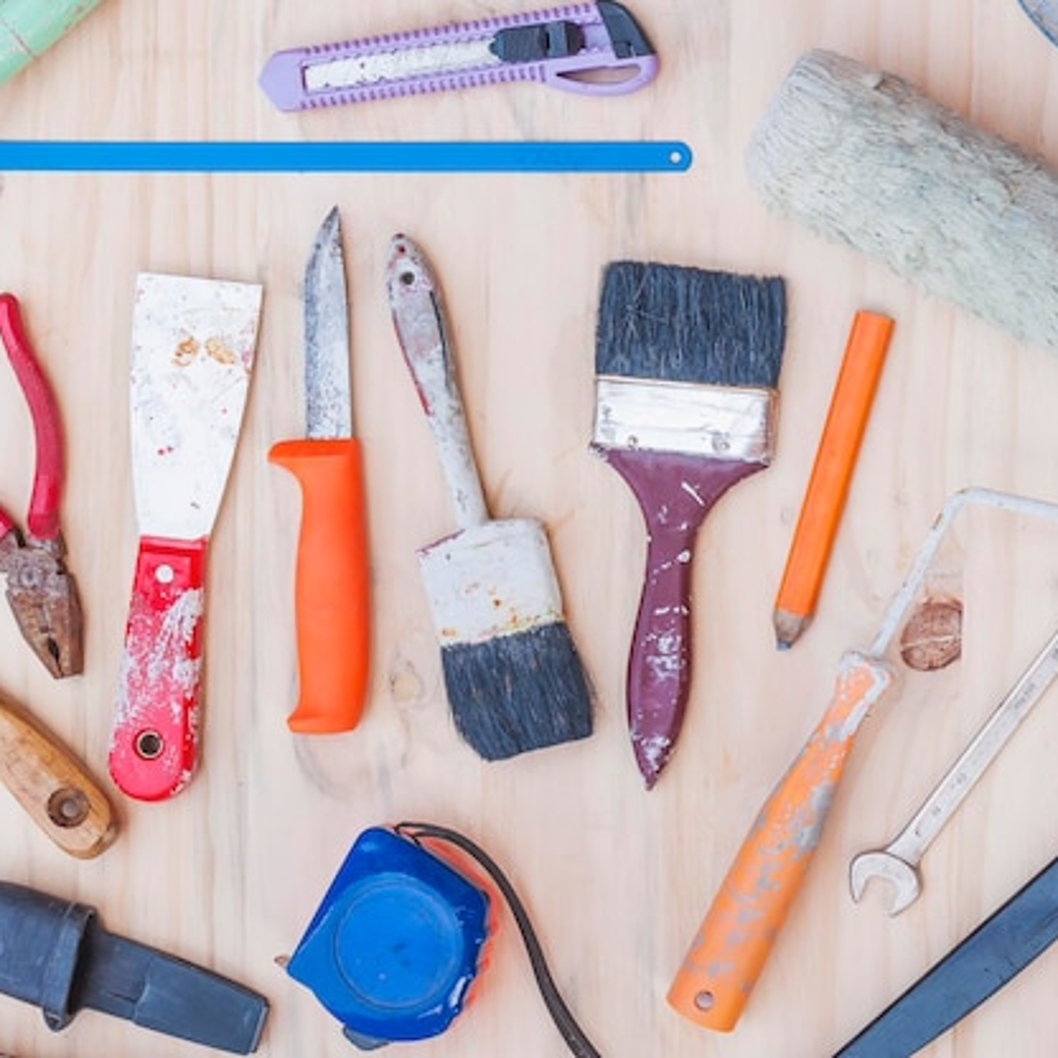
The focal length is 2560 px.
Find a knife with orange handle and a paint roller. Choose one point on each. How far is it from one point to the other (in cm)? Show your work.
Knife with orange handle: pixel (331, 504), depth ≈ 103.1 cm
Paint roller: pixel (1044, 303), depth ≈ 97.7 cm
Difference in the image plane ≈ 28.9 cm
Depth difference = 103.1 - 97.7 = 5.4 cm
Distance = sqrt(difference in the image plane^2 + depth difference^2) = sqrt(28.9^2 + 5.4^2) = 29.4 cm
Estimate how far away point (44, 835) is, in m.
1.068
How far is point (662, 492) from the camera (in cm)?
102.6
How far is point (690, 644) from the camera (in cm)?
103.5
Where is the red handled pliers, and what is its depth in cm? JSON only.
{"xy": [44, 509], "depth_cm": 104.5}
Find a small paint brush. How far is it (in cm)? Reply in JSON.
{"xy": [484, 565], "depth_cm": 102.6}
